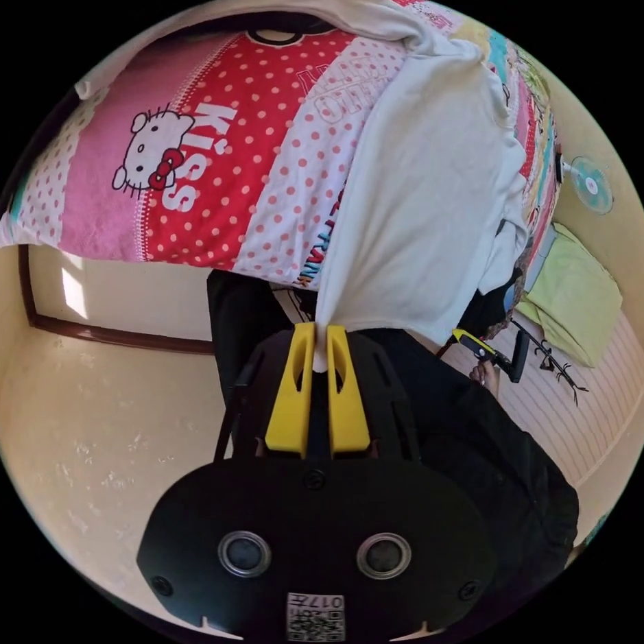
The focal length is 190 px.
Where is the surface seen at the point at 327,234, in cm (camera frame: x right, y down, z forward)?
(0.6, -9.8, 20.5)

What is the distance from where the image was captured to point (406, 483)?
0.043 m

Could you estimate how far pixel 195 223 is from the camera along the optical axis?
0.148 metres

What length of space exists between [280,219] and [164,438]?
2.822 feet

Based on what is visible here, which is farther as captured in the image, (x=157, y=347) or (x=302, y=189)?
(x=157, y=347)

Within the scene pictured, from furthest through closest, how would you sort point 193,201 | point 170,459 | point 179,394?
1. point 179,394
2. point 170,459
3. point 193,201

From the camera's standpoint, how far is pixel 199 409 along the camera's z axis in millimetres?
699

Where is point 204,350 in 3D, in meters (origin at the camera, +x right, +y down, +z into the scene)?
(-0.649, 0.149, 0.944)

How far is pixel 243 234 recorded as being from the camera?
173 mm

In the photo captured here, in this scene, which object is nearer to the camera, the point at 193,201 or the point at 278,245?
the point at 193,201

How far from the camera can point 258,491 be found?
41 millimetres

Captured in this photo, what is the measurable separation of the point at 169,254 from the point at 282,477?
9.02 inches

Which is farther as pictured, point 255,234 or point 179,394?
point 179,394

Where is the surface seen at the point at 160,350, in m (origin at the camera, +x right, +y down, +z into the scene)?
(-0.838, 0.136, 0.792)

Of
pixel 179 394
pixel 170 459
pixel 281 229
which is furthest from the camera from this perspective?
pixel 179 394

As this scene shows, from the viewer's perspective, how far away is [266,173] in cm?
14.5

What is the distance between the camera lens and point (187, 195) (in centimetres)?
12.7

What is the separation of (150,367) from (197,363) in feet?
0.818

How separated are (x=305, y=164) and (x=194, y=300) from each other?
88.5 cm

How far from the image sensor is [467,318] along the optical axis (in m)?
0.459

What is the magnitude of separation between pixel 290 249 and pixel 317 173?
3.41 inches

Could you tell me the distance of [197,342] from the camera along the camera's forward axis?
0.945 meters

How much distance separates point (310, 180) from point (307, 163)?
0.057ft
